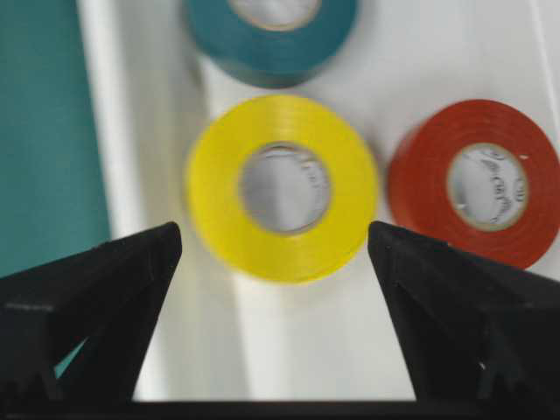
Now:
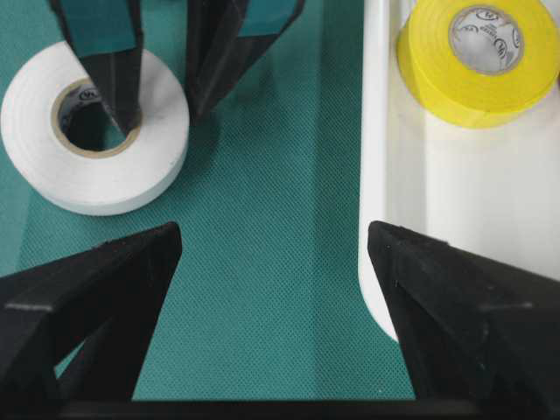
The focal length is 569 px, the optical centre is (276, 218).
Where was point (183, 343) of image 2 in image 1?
out of view
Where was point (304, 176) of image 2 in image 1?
hidden
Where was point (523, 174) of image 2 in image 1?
[357, 330]
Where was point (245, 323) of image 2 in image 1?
out of view
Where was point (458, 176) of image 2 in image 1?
[280, 350]
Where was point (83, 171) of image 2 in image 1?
out of view
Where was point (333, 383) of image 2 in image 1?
out of view
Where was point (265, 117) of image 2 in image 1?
hidden
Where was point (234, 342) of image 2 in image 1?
out of view
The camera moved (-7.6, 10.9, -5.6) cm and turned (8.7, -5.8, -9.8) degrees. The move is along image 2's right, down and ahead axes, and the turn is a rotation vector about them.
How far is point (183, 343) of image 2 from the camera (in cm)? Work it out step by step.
In image 1: out of view, so can't triangulate
Depth by eye ~ 24.7 cm
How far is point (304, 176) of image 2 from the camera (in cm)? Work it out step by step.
In image 1: hidden, so can't triangulate
Depth by eye ~ 26.9 cm
